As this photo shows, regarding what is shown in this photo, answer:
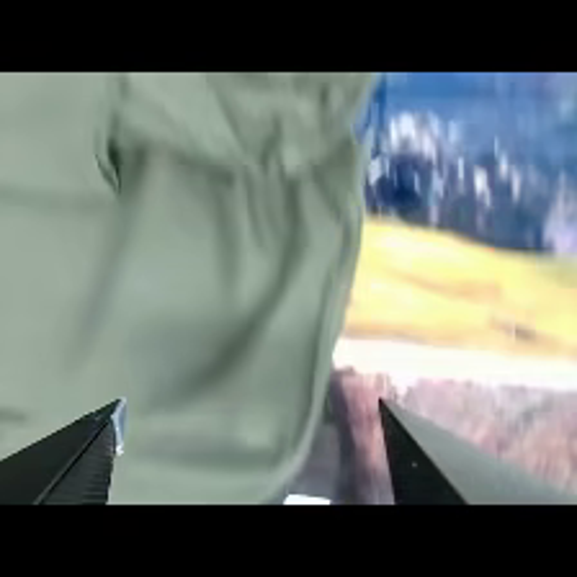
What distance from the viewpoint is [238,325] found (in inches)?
13.91

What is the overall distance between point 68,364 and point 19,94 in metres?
0.163

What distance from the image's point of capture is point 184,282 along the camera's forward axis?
34.8 centimetres

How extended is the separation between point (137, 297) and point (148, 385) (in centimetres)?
5.7

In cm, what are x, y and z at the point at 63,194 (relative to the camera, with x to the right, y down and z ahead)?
(-11.1, -7.5, 35.0)

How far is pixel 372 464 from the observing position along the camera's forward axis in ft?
1.272

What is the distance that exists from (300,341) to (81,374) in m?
0.143

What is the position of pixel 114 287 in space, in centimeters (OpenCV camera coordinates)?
(-8.2, -2.0, 35.6)

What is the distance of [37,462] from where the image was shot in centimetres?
14.5

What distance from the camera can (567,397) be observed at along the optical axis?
0.348 m

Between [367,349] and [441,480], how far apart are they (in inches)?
8.51

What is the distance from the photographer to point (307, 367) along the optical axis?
360 mm

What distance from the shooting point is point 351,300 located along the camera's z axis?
1.145ft

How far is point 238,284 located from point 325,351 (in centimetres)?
6.6

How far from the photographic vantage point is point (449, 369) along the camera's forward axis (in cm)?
35.5

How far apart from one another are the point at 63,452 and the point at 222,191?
8.46 inches

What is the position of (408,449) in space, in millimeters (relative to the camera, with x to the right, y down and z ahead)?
(44, 36, 166)

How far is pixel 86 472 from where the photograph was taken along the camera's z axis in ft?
0.529
